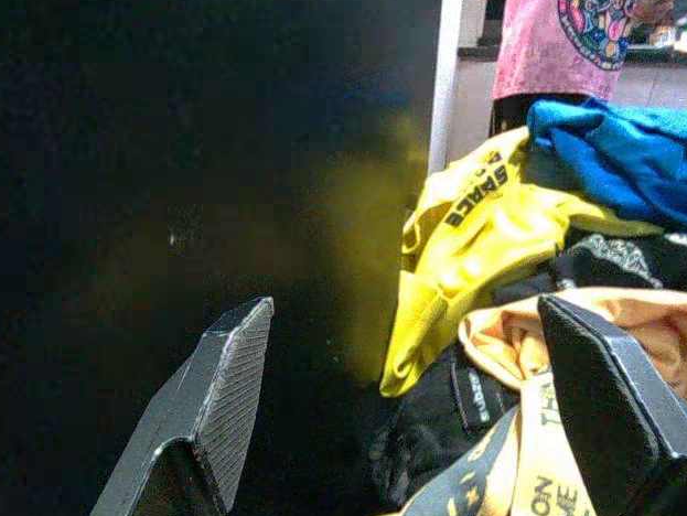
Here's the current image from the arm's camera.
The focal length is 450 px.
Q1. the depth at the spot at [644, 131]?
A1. 0.314 m

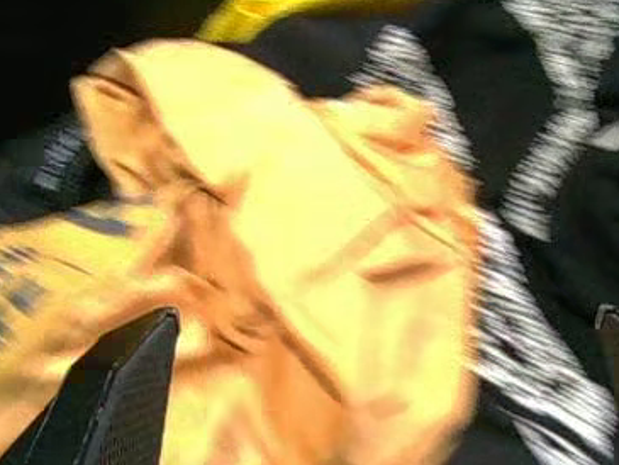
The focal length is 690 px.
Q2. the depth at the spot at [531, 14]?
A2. 0.219 m

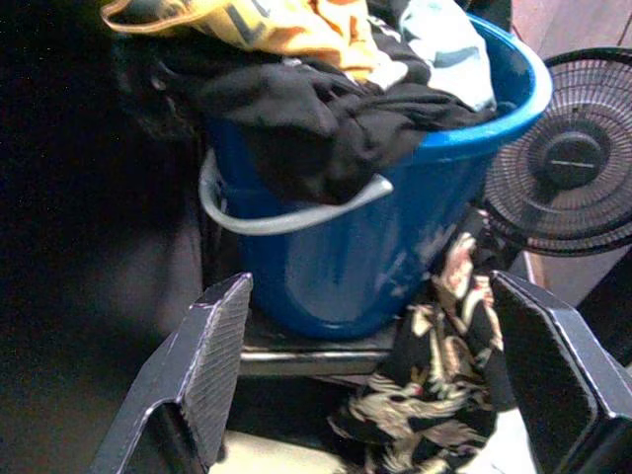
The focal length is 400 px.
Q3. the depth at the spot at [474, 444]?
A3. 0.511 m

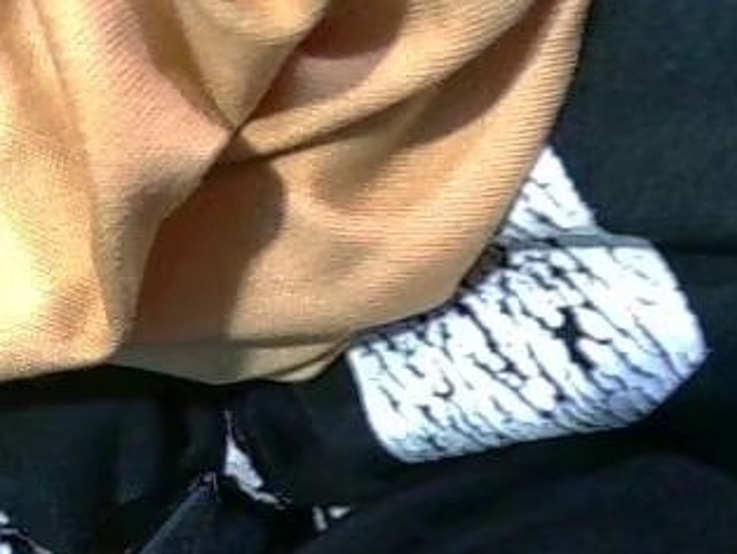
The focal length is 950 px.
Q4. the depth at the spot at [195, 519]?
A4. 0.101 m

